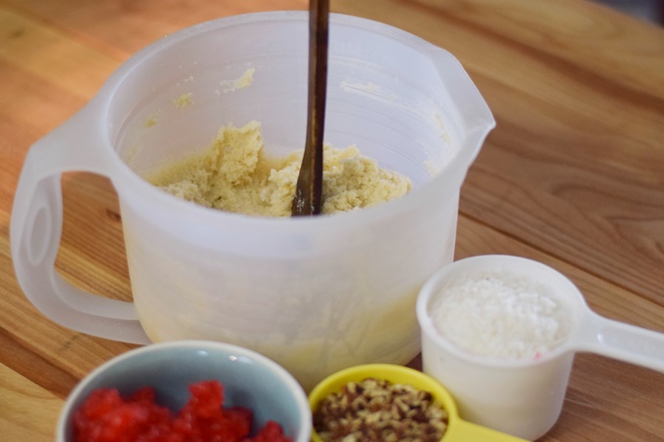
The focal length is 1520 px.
<question>Estimate how far from the lens the shredded coconut is. (Unit: metres)</question>
<answer>~0.71m</answer>
<question>What's the camera's distance to the cookie dough? (Unit: metres)</question>
<answer>~0.82m</answer>
<question>Give me the range from the camera to the measuring cup handle located at (49, 228). (Unit: metres)</question>
<answer>~0.75m</answer>
<question>camera to the translucent plastic container distance pls
(Unit: metres)</question>
<answer>~0.69m</answer>
